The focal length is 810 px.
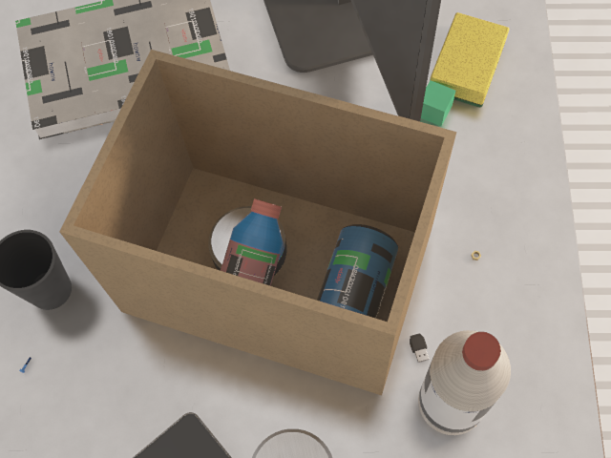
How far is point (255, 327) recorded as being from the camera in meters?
0.78

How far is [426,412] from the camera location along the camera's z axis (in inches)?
32.24

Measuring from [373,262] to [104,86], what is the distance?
40.9 cm

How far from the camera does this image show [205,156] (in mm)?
932

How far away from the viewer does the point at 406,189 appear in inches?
33.18

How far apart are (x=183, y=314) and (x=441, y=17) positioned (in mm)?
523

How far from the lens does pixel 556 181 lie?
0.95m

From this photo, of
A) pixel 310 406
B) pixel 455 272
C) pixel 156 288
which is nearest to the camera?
pixel 156 288

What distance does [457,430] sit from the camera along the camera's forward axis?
813 mm

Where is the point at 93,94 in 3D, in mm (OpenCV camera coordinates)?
(-258, -163, 996)

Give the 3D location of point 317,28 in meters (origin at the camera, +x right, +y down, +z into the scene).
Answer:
(0.015, -0.257, 1.042)

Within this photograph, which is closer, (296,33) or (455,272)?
(455,272)

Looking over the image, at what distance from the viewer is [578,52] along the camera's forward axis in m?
1.82

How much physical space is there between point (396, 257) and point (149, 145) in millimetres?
300

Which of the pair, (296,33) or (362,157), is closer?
(362,157)

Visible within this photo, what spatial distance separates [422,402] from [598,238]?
963mm

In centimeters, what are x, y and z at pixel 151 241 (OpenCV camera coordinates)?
(-17.1, 1.4, 90.7)

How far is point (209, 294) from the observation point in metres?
0.73

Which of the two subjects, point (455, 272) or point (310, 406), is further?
point (455, 272)

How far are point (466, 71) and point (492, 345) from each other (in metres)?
0.43

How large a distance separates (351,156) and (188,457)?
34.7 centimetres

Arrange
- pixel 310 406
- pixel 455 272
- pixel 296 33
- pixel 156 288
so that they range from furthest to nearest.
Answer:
pixel 296 33 > pixel 455 272 > pixel 310 406 > pixel 156 288

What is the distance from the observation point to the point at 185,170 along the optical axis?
0.95 m
